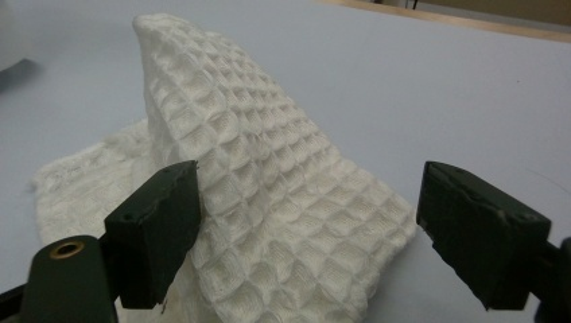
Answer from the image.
Compared with the spot at <404, 279>, is the spot at <212, 27> closer to the camera? Reply YES or NO. -> NO
Depth to the spot at <39, 69>, please. I need it in centimeters. No need to be exact. Spell it out. -> Twenty-four centimetres
need distance the spot at <212, 27> to the spot at <154, 277>
I need it in centimeters. No need to be exact. Spell it out. -> Twenty-eight centimetres
The white waffle cloth at <270, 202> is how far from the camera? I need it in centimeters. No need to be exact. Spell it out. -> Eleven centimetres
How much more remote from the camera is the spot at <408, 57> than the spot at <298, 148>? I need it in centimeters. No need to be exact. Spell it out. -> Eleven centimetres
